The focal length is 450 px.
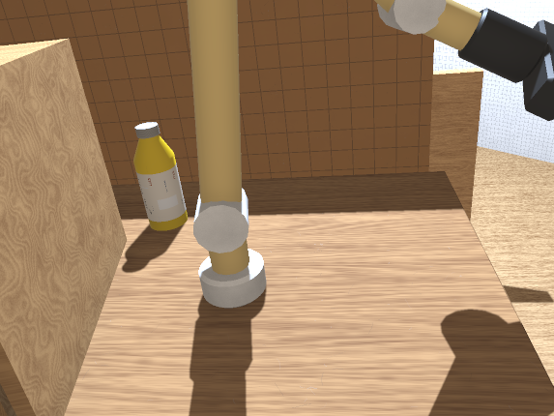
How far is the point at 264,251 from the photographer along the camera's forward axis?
0.573 metres

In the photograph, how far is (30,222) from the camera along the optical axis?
1.219 feet

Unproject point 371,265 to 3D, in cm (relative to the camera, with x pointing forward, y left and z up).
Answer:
(52.2, -11.0, -6.6)

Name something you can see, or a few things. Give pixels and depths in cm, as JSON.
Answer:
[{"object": "bottle", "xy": [159, 179], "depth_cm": 61.0}]

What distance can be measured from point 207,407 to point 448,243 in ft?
1.097

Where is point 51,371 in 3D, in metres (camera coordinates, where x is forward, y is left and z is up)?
(0.378, 0.182, -0.131)

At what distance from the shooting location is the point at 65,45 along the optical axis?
49.4cm

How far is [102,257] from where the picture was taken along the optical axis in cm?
52.7

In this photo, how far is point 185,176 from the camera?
39.64 inches

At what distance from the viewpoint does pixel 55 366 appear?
0.385 meters

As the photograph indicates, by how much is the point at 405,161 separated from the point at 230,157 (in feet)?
1.945

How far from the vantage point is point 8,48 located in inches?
18.53

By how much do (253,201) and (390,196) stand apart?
8.15 inches

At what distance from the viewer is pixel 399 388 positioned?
0.374 meters
